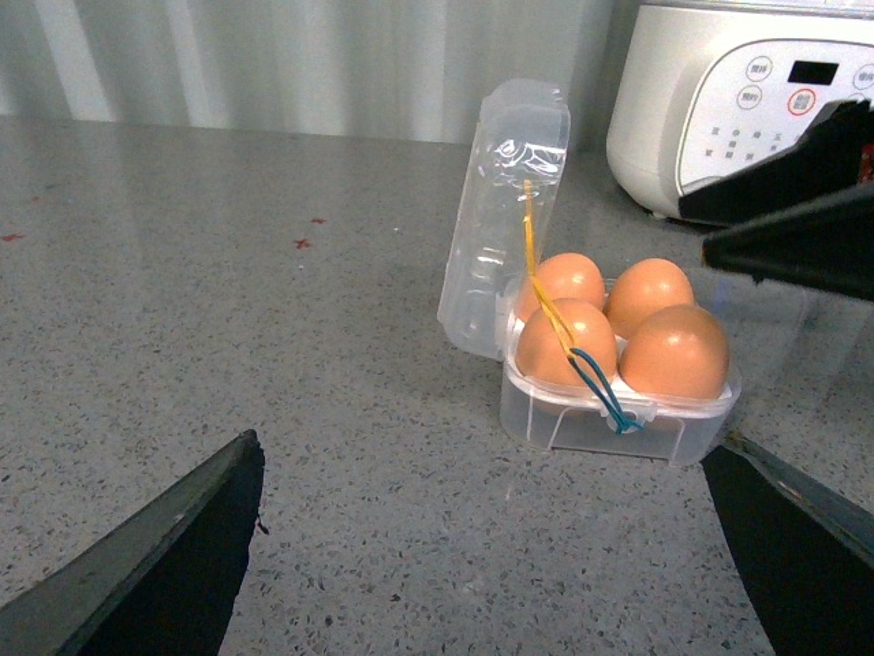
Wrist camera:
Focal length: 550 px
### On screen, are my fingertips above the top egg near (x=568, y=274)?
no

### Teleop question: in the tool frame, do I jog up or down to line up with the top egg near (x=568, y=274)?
down

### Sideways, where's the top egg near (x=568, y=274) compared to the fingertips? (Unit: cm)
right by 5.3 centimeters

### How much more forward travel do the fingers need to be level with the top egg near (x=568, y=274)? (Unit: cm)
15.7 centimeters

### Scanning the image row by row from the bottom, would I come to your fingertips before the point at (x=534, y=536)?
no

